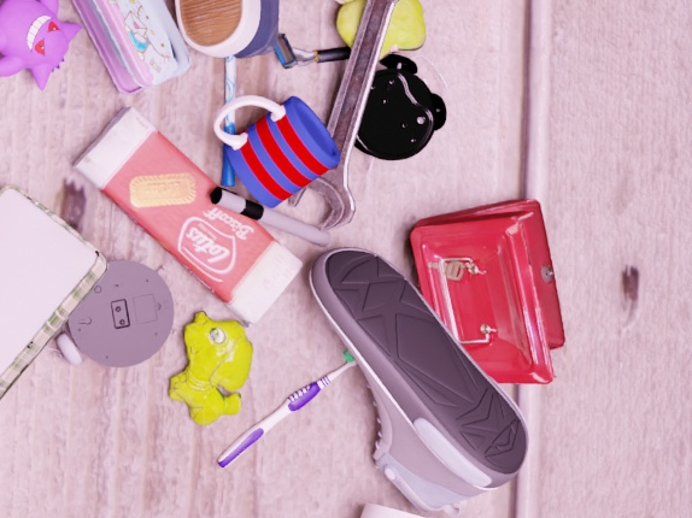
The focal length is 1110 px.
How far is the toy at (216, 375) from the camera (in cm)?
101.6
